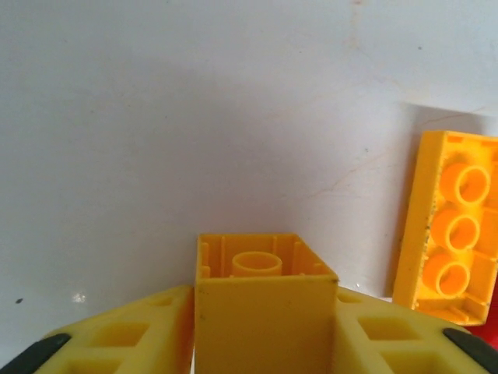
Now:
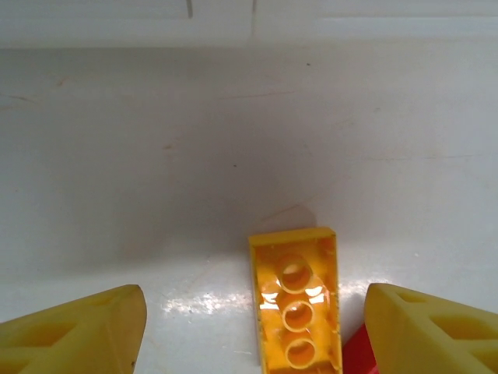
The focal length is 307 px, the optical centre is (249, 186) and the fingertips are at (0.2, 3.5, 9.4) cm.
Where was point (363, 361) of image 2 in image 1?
out of view
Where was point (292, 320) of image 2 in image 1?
[455, 237]
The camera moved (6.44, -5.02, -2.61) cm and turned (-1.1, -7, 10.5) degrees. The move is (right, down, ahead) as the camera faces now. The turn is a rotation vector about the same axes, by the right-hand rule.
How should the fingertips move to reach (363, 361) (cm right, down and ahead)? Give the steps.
Match in image 1: out of view, so can't triangulate
Estimated depth ≈ 12.1 cm
Right of the camera = (x - centre x) * depth / focal length = (363 - 249) * 12.1 / 307 = 4.5 cm
Down from the camera = (y - centre y) * depth / focal length = (361 - 186) * 12.1 / 307 = 6.9 cm
Offset = (right, down, depth) - fingertips = (4.5, 6.9, 12.1) - (0.2, 3.5, 9.4) = (4.3, 3.4, 2.7) cm
Between the fingers? no
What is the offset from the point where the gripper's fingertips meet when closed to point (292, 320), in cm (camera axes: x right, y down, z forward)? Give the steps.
Match in image 1: (455, 237)
Lens distortion: small
With the camera's turn undone = (455, 237) rotated by (1.1, 7, -10.5) degrees = (520, 190)
Parallax in x = 520 - 292 = 228 px
Pixels from centre = 520 - 249 = 271 px
Depth = (focal length * move right - pixels from centre * move ahead) / parallax = (307 * 6.44 - 271 * (-2.61)) / 228 = (1977.08 - (-707.31)) / 228 = 2684.39 / 228 = 11.8 cm
Right of the camera = (x - centre x) * depth / focal length = (292 - 249) * 11.8 / 307 = 1.7 cm
Down from the camera = (y - centre y) * depth / focal length = (320 - 186) * 11.8 / 307 = 5.2 cm
Offset = (right, down, depth) - fingertips = (1.7, 5.2, 11.8) - (0.2, 3.5, 9.4) = (1.5, 1.7, 2.4) cm
Between the fingers? no
